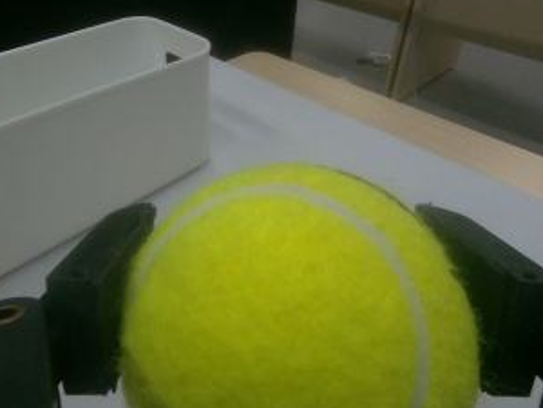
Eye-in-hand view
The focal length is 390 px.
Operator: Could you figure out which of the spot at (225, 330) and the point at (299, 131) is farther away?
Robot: the point at (299, 131)
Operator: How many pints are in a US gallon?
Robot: Eight pints
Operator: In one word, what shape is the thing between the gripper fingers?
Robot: Round
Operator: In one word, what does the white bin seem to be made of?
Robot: Plastic
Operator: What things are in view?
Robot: Tennis ball, white bin, table, black gripper fingers
